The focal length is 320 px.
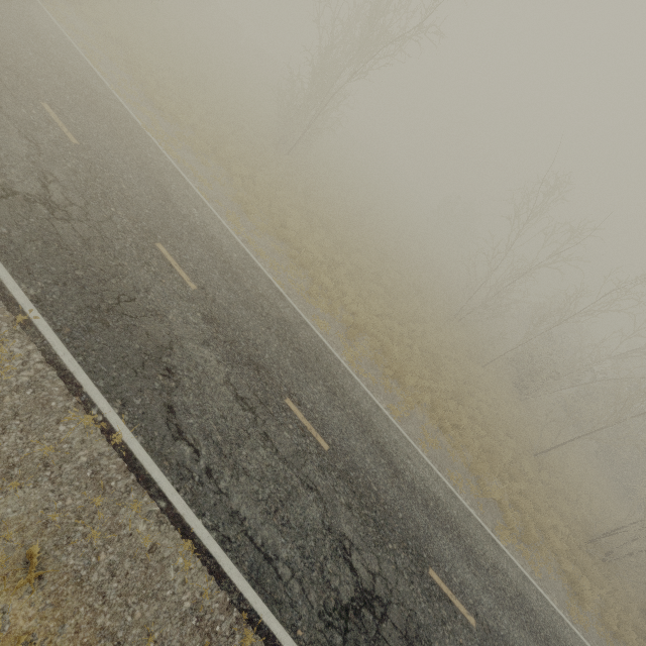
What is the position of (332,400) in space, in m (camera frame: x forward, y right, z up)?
(10.21, 0.30, -2.44)

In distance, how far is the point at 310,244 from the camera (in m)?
16.0

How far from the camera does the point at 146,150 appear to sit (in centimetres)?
1212

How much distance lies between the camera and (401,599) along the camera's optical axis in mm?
7496

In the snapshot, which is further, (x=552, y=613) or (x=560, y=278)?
(x=560, y=278)

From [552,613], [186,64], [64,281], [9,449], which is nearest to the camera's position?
[9,449]

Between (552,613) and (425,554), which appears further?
(552,613)

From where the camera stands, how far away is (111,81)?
1403cm

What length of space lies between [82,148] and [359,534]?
13.4 m

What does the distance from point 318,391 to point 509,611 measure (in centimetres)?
855

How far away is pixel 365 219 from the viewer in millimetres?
26547

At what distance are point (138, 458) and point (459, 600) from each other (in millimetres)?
8938

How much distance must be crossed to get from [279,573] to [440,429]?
9.82 m

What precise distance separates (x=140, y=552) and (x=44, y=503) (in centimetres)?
165

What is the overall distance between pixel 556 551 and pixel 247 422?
600 inches

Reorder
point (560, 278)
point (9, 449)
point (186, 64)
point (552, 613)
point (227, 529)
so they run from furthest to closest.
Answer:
point (560, 278)
point (186, 64)
point (552, 613)
point (227, 529)
point (9, 449)

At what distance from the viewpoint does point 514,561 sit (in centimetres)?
1138

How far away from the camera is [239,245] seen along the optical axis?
40.5ft

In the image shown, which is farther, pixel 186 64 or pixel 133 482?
pixel 186 64

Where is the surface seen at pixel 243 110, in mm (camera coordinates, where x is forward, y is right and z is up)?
(23891, -5861, 15716)

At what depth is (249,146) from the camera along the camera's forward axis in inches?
760

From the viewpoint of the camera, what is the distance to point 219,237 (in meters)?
11.7
